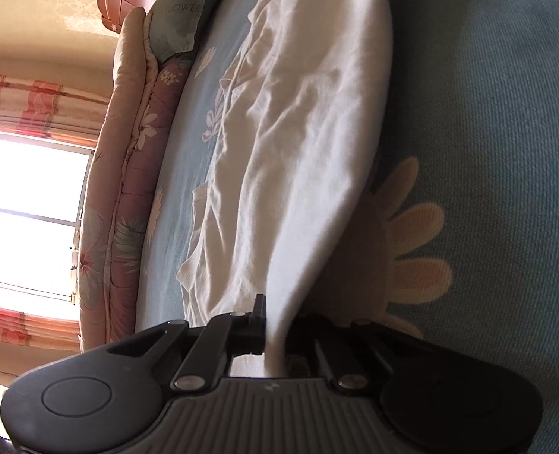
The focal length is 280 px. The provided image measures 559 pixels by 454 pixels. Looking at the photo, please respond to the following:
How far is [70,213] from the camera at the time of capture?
6.514 feet

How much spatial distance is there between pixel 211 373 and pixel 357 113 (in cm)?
10.5

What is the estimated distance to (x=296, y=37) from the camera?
160 millimetres

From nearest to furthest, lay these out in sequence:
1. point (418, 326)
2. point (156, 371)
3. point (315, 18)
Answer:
point (156, 371), point (418, 326), point (315, 18)

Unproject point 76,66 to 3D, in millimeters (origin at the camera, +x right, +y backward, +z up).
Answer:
(-1808, -1666, 1466)

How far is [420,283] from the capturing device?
0.10m

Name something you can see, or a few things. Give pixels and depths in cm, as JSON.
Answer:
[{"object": "folded pink floral quilt", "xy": [133, 178], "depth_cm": 73.6}, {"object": "blue flowered bed sheet", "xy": [498, 133], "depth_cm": 7.3}, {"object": "teal pillow", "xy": [177, 25], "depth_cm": 60.8}, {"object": "white garment", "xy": [293, 141], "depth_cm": 15.6}]

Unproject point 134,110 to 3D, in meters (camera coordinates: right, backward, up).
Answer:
(-0.454, -0.735, 0.373)

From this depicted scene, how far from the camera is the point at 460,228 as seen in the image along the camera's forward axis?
0.279 ft

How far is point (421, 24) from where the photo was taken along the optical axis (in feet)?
0.33

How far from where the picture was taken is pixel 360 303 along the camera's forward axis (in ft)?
0.38

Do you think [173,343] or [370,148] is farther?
[370,148]

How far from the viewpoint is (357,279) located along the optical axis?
0.12 metres

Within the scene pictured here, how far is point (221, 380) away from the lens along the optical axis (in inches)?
2.32

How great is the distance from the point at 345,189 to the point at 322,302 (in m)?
0.06

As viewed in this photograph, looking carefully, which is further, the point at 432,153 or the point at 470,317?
the point at 432,153

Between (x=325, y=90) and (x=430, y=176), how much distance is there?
0.08 meters

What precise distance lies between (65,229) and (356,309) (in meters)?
2.71
